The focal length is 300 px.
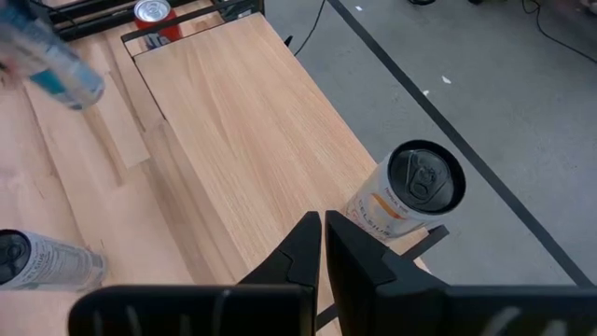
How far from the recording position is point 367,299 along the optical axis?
2.47 inches

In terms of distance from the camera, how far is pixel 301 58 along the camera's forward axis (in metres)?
1.723

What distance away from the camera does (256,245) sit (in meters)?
0.329

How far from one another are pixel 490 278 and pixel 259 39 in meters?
1.447

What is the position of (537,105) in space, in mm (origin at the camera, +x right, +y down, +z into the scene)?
(1416, -380, 1762)

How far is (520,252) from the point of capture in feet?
4.588

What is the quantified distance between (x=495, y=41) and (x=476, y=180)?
1.042 metres

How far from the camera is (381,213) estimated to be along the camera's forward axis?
222 millimetres

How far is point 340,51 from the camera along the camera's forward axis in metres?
1.768

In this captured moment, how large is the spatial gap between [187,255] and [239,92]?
0.826 ft

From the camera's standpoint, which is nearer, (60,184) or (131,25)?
(60,184)

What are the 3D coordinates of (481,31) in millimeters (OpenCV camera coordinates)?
(1207, -909, 1958)

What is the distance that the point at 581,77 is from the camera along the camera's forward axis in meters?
1.897

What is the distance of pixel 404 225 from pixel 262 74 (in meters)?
0.291

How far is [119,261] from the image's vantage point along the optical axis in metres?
0.442

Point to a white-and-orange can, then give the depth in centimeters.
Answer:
[410, 190], 19.9 centimeters

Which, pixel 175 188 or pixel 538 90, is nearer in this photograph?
pixel 175 188

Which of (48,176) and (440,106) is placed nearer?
(48,176)
